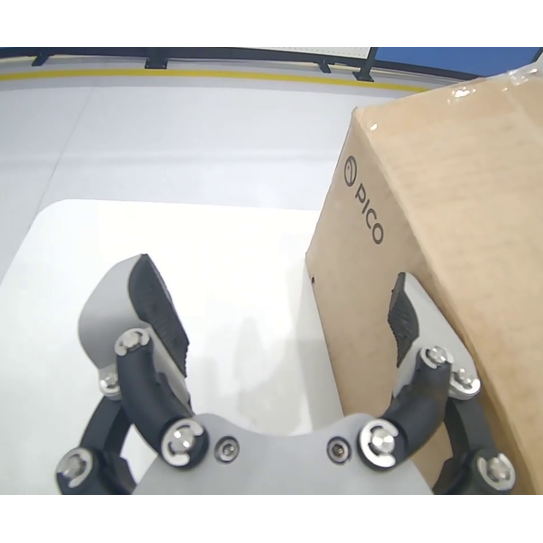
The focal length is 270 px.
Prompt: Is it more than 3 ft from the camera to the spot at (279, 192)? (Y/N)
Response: Y.

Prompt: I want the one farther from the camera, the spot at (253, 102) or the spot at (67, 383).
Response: The spot at (253, 102).

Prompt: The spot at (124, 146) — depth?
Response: About 4.1 ft.

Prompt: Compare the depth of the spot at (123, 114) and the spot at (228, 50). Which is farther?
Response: The spot at (228, 50).

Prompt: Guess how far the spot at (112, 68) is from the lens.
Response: About 5.3 ft.

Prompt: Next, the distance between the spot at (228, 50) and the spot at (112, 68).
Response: About 2.5 ft.

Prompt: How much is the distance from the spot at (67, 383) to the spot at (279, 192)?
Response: About 3.6 ft.

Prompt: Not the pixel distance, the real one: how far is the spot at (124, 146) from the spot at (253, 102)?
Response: About 2.6 ft.

